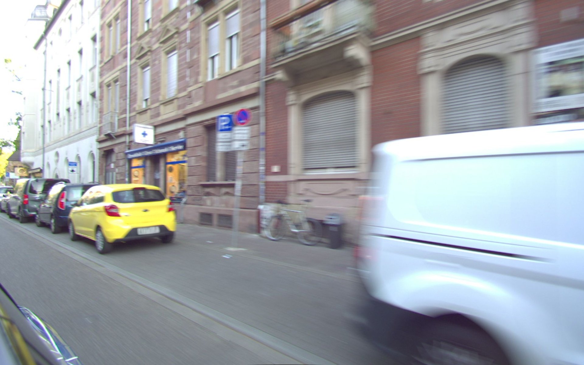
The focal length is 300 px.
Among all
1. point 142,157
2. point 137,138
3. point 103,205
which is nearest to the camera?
point 103,205

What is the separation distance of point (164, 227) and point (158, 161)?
7.49m

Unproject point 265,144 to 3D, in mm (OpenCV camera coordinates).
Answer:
(-648, -1046, 8837)

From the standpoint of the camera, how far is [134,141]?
1290 cm

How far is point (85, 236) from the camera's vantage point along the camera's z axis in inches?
288

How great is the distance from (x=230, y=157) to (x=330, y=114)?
3880 millimetres

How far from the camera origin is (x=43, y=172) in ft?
93.1

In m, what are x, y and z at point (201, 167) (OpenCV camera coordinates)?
(-3.06, -0.49, 10.79)

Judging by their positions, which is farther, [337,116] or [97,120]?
[97,120]

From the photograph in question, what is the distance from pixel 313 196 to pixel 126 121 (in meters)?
12.3

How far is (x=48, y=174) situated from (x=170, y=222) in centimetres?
2814

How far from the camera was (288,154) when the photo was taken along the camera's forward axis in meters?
8.24

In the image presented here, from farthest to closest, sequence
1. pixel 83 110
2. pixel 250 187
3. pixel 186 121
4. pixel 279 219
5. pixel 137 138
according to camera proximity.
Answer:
pixel 83 110
pixel 137 138
pixel 186 121
pixel 250 187
pixel 279 219

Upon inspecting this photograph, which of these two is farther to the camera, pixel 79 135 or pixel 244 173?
pixel 79 135

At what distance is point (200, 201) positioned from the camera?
35.2 feet

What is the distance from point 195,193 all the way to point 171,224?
11.9 ft

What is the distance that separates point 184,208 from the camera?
11241 millimetres

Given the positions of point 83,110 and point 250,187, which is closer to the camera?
point 250,187

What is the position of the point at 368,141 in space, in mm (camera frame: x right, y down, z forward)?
(1773, -849, 6661)

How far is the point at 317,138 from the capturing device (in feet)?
25.8

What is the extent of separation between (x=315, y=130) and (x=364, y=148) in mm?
1628

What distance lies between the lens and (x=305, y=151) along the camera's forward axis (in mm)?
8146

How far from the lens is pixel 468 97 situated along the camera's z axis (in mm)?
5638
